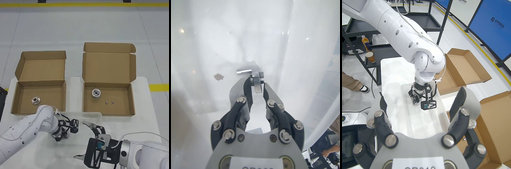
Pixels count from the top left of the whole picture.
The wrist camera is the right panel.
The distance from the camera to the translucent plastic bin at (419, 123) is 41 cm.
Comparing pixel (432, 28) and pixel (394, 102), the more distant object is pixel (432, 28).
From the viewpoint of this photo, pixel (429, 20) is 76 cm away.
